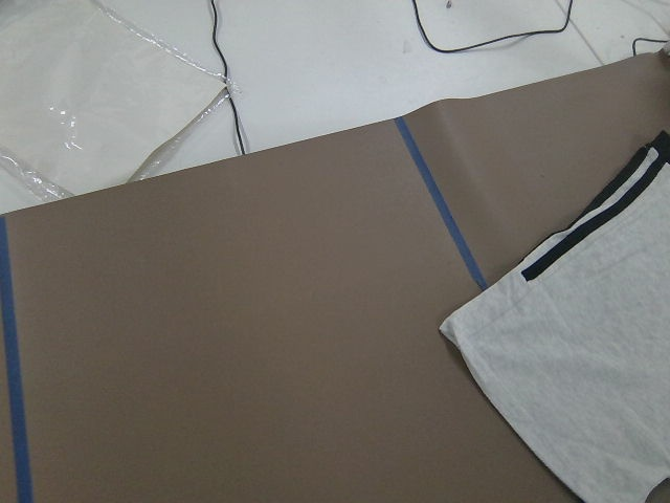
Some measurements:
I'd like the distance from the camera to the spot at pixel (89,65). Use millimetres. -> 639 mm.
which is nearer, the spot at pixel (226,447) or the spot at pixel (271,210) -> The spot at pixel (226,447).
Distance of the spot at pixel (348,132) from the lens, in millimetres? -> 517 mm.
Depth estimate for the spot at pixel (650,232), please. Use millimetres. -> 501 mm.
